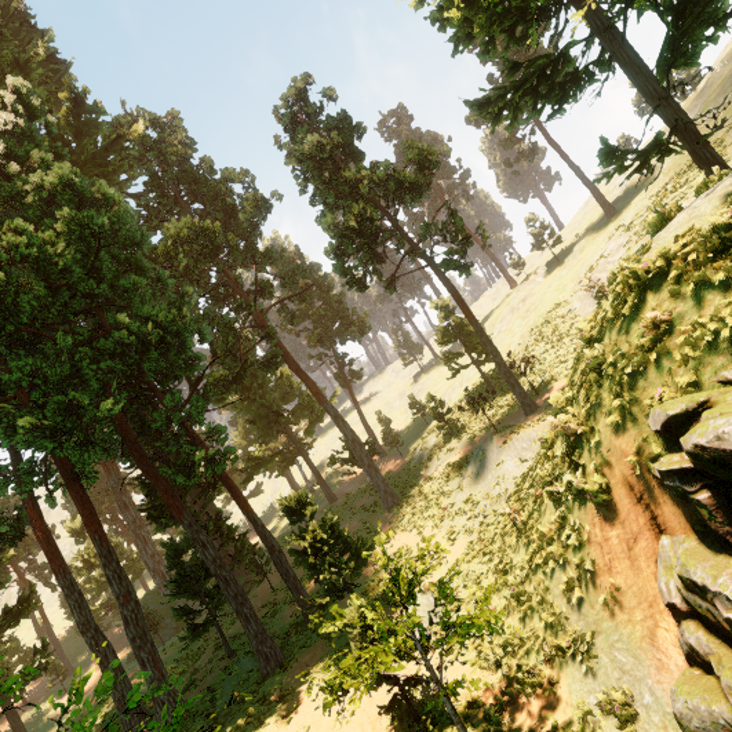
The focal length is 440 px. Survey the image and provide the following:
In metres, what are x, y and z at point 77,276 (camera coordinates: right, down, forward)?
(-11.65, -3.60, 18.00)

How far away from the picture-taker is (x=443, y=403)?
107 ft

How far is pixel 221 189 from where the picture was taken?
3339cm

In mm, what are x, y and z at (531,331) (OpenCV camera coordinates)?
(14139, -2893, 37784)

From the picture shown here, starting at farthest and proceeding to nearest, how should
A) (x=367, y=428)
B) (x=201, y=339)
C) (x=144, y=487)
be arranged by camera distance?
1. (x=367, y=428)
2. (x=144, y=487)
3. (x=201, y=339)

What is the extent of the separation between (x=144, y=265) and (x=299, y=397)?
21676 mm

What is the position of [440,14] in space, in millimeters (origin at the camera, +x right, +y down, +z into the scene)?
(3197, -15044, 19441)

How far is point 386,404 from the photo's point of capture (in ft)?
230

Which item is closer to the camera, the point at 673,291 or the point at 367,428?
the point at 673,291

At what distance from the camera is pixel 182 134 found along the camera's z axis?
34939mm

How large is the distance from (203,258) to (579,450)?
2600 centimetres

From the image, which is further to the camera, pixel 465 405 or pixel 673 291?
pixel 465 405

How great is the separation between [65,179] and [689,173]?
117ft

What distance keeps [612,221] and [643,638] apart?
1734 inches

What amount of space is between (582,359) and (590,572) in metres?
5.07

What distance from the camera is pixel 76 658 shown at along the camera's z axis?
49320 mm

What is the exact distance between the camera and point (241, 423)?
5319cm

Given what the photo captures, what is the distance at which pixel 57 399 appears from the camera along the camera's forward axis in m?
15.4

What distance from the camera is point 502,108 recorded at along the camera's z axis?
756 inches

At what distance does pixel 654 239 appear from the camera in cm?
924

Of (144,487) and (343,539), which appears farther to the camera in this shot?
(144,487)

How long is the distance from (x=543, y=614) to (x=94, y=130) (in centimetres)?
3856

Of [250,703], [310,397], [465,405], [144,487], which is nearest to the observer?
[250,703]
